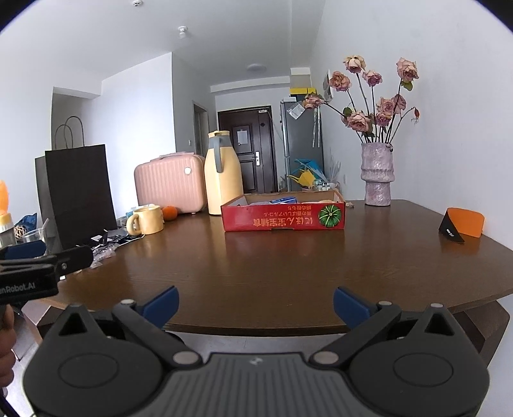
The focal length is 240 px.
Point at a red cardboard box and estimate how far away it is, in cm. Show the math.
Location: (308, 215)
Opposite edges: (221, 212), (345, 209)
Span in pixels = sqrt((345 - 221)**2 + (212 - 209)**2) = 124 px
Real span ~ 32.6 cm
Distance = focal length * real span / span in pixels = 240 * 32.6 / 124 = 63.1 cm
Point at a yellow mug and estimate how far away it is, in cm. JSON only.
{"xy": [147, 220], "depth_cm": 69.7}
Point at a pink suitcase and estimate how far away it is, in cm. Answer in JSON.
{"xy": [173, 178], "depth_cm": 89.2}
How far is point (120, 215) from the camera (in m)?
3.31
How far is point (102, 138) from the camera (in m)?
2.96
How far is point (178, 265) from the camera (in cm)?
46.1
